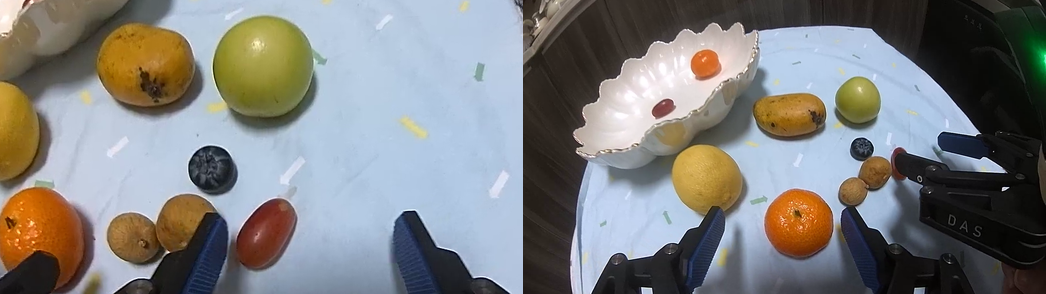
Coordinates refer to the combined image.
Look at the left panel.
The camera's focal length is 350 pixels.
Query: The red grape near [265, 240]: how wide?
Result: 1.9 centimeters.
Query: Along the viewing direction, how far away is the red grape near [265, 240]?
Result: 12.9 centimeters.
